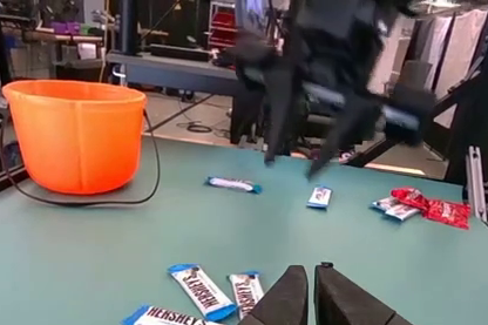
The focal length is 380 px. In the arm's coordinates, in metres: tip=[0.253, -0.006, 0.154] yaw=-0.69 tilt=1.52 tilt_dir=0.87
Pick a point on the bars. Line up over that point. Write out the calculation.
Bars: pixel (205, 291)
Going straight down, the gripper lands: below the picture
Offset right in the picture ≈ -0.055 m
Offset up in the picture ≈ 0.208 m
Picture right, in the arm's axes = (cos(yaw), sin(yaw)) = (cos(-0.69), sin(-0.69)) = (0.771, -0.637)
Picture up, in the arm's axes = (-sin(yaw), cos(yaw)) = (0.637, 0.771)
Move = offset right × picture right + offset up × picture up = -0.055 × (0.771, -0.637) + 0.208 × (0.637, 0.771) = (0.090, 0.195) m
Goal = tip + move = (0.253, -0.006) + (0.090, 0.195) = (0.343, 0.189) m
Distance to move = √(0.090² + 0.195²) = 0.215 m
Lined up before moving (within 0.02 m)? 0.215 ≥ 0.02, so no
